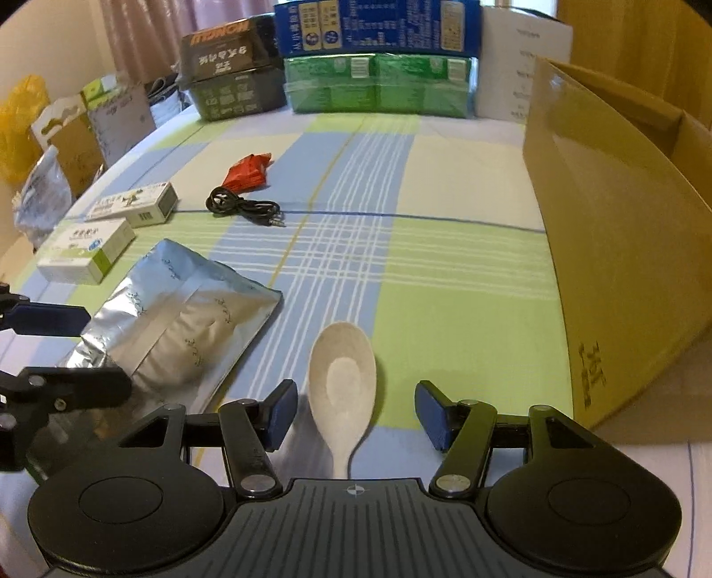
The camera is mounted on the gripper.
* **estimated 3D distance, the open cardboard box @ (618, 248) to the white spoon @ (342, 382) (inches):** 5.9
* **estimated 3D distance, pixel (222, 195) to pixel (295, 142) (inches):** 5.6
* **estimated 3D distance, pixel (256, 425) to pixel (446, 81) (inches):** 18.0
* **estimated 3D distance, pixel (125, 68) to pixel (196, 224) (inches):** 73.9
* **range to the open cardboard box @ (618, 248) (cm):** 12.1
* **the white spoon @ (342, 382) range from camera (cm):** 15.4
